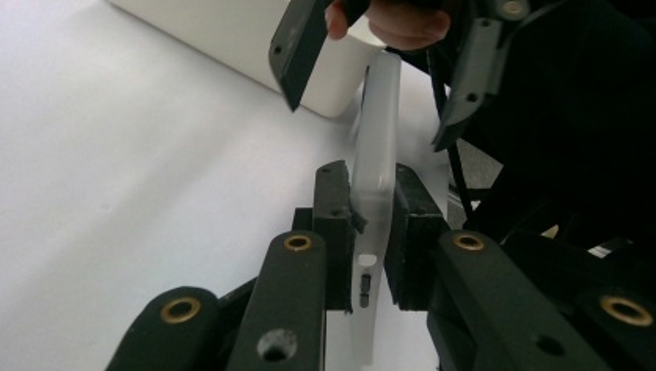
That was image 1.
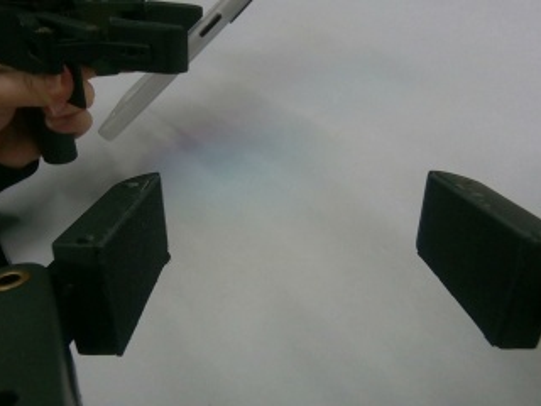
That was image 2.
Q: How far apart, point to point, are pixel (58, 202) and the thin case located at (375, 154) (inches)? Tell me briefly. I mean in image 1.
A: It's about 8 inches.
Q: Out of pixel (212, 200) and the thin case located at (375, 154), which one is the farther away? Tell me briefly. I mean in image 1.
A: Pixel (212, 200) is further.
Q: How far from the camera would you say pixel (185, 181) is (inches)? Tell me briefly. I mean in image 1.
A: 10 inches or so.
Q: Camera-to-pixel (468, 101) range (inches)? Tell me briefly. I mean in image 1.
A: Depth: 4 inches.
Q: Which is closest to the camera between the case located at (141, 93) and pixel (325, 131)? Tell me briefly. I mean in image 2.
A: The case located at (141, 93), it seems.
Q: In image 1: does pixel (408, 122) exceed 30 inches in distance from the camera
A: No
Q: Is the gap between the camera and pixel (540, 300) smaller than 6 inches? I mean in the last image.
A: Yes
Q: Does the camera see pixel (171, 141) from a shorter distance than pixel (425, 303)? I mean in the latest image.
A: No
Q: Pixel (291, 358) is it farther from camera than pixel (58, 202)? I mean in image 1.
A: No
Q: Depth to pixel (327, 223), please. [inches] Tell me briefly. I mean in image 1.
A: Its depth is about 3 inches.
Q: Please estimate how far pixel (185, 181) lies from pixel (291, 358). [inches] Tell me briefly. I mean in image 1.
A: It comes to 9 inches.
